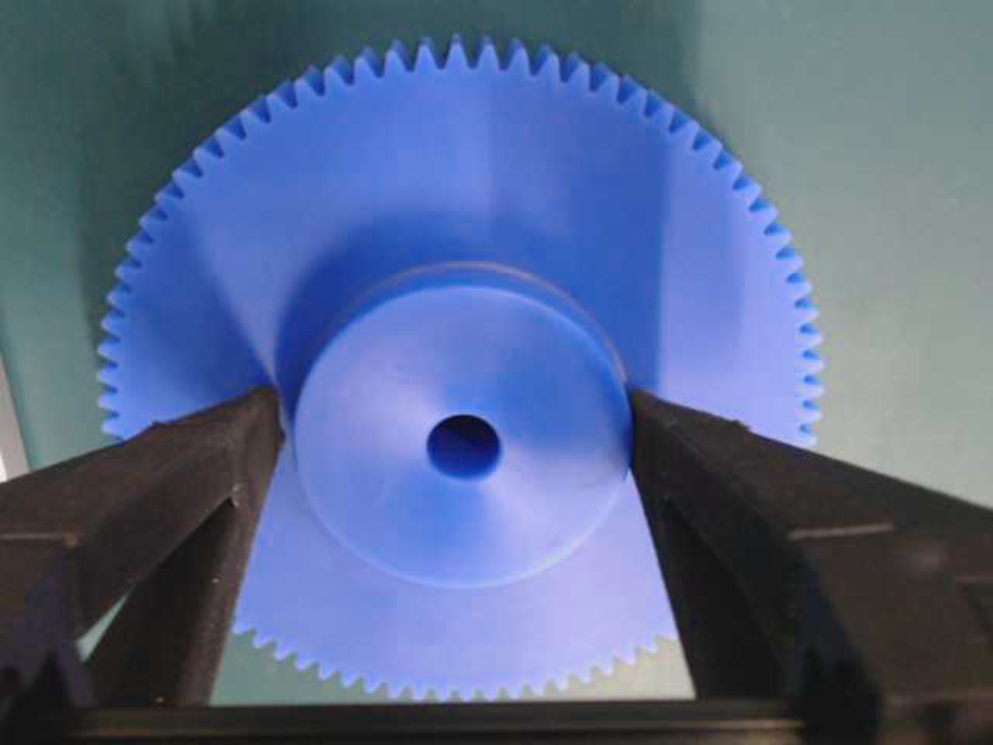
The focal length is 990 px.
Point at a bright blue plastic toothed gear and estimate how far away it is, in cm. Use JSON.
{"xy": [467, 233], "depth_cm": 16.0}
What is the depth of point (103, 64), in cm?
16.0
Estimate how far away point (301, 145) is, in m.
0.154
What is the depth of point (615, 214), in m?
0.160
